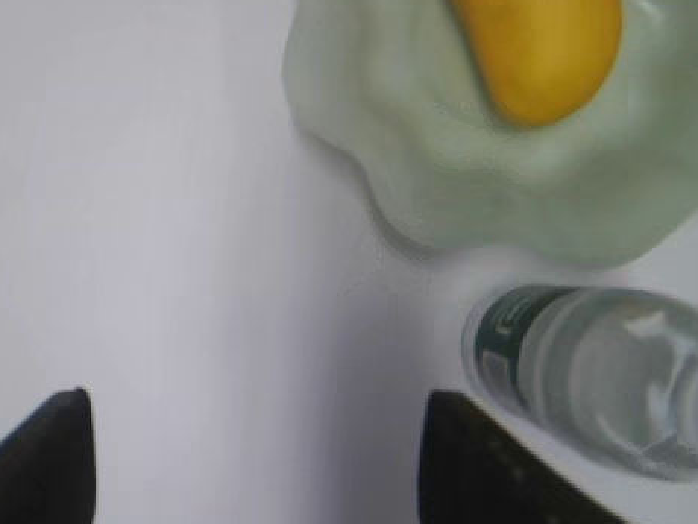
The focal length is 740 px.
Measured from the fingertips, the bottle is 0.136 m away.
